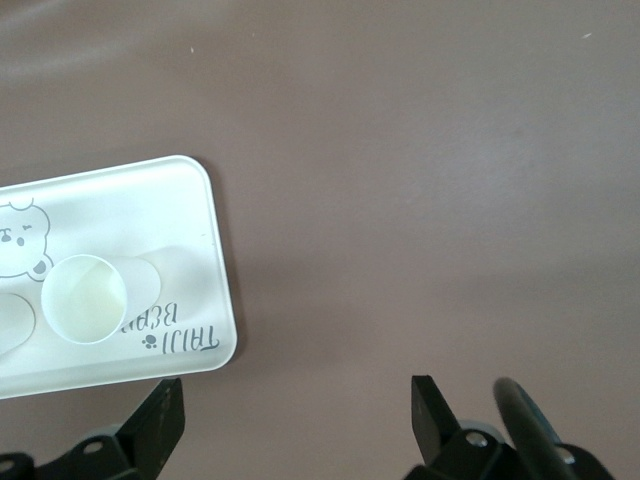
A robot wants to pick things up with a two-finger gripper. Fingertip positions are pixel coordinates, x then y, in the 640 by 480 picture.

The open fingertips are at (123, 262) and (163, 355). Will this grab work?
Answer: No

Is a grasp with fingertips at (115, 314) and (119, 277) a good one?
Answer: No

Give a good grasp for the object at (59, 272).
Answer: [[90, 245], [118, 341]]

